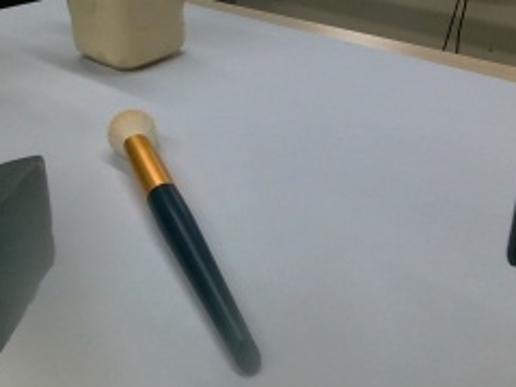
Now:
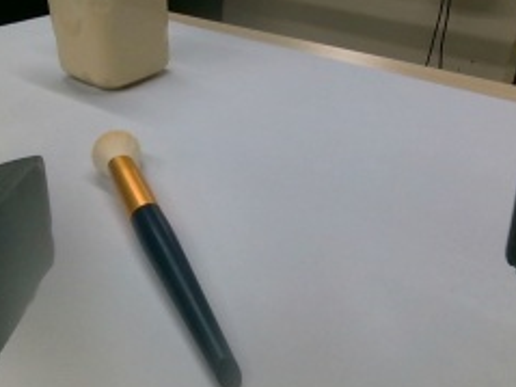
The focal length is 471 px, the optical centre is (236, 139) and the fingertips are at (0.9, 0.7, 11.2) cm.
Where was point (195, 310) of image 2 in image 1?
[213, 291]
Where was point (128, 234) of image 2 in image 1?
[145, 214]
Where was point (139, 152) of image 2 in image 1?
[154, 132]
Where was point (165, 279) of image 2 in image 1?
[182, 260]
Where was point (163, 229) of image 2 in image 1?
[181, 210]
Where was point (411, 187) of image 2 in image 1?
[428, 172]
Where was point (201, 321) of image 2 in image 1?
[219, 302]
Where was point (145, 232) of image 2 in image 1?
[162, 212]
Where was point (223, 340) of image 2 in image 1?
[241, 322]
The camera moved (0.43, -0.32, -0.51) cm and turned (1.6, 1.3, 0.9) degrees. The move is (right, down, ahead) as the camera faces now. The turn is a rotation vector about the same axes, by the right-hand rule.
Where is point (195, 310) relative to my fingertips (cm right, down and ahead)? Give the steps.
Same point in image 1: (213, 291)
Lens distortion: small
Without the rotation = (213, 291) rotated by (-1.6, -1.3, -0.9) degrees = (205, 306)
Disparity in x = 205 - 195 = 10 px
Pixels from centre = 205 - 236 = -31 px
Depth = (focal length * move right - pixels from centre * move ahead) / disparity = (471 * 0.43 - (-31) * (-0.51)) / 10 = (202.53 - 15.81) / 10 = 186.72 / 10 = 18.7 cm
Right of the camera = (x - centre x) * depth / focal length = (195 - 236) * 18.7 / 471 = -1.6 cm
Down from the camera = (y - centre y) * depth / focal length = (310 - 139) * 18.7 / 471 = 6.8 cm
Offset = (right, down, depth) - fingertips = (-1.6, 6.8, 18.7) - (0.9, 0.7, 11.2) = (-2.5, 6.1, 7.5) cm
If I closed now, would that point be between the fingertips? no
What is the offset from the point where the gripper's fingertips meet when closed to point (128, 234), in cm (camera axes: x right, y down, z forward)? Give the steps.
Same point in image 1: (145, 214)
Lens distortion: small
Without the rotation = (145, 214) rotated by (-1.6, -1.3, -0.9) degrees = (135, 229)
Disparity in x = 135 - 128 = 7 px, too small to triangulate
Estimated depth ≈ 23.9 cm
Right of the camera = (x - centre x) * depth / focal length = (128 - 236) * 23.9 / 471 = -5.5 cm
Down from the camera = (y - centre y) * depth / focal length = (234 - 139) * 23.9 / 471 = 4.8 cm
Offset = (right, down, depth) - fingertips = (-5.5, 4.8, 23.9) - (0.9, 0.7, 11.2) = (-6.4, 4.1, 12.7) cm
If I closed now, would that point be between the fingertips? no
